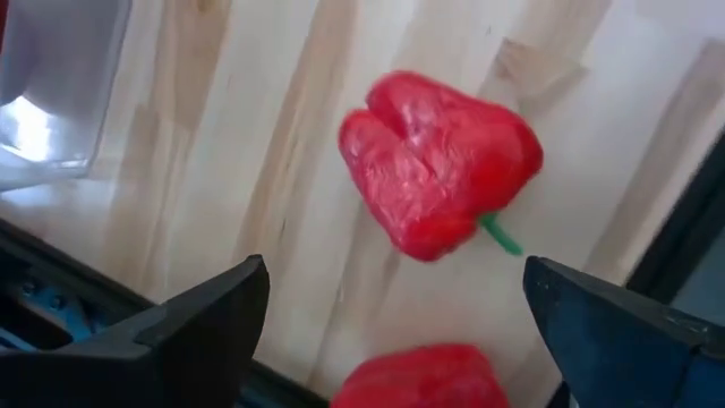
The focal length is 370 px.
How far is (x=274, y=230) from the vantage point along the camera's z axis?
8.32 inches

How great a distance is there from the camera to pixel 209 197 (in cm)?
21.7

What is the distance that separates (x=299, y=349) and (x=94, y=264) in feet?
0.501

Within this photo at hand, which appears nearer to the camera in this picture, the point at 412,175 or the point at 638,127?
the point at 412,175

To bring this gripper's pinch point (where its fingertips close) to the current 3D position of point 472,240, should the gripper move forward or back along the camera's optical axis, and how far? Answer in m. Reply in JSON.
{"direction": "forward", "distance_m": 0.077}

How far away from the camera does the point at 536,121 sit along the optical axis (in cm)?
17.0

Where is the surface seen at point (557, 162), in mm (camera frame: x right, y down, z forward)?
(90, -21, 172)

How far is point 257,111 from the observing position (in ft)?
0.659

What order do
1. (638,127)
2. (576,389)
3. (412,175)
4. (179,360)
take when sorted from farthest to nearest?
(638,127) > (412,175) > (576,389) > (179,360)

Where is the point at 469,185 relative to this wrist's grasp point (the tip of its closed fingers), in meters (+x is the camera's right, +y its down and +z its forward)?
(0.023, -0.026, 0.007)

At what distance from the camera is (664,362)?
6.2cm

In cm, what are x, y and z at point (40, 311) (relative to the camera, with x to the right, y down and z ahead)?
(-22.2, 7.0, 24.7)

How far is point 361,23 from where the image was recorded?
180 mm

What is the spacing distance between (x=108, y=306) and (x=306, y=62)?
0.638 feet

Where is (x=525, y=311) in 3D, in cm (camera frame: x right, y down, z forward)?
(8.2, 5.3, 18.7)

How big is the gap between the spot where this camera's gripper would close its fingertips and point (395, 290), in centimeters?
9.5

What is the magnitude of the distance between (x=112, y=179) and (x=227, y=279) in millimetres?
194

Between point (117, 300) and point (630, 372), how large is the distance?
0.266 metres

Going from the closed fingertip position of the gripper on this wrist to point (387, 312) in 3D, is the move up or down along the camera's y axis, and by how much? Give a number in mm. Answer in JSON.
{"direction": "down", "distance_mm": 39}

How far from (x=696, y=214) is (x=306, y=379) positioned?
219 millimetres

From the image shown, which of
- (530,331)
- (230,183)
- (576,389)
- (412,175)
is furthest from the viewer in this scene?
(230,183)

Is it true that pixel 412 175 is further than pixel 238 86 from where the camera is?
No

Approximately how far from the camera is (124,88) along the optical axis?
217 millimetres

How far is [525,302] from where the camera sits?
18.6 centimetres

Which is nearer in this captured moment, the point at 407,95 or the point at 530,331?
the point at 407,95

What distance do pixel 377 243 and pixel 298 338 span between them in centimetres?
7.9

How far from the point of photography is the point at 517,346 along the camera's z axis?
191 mm
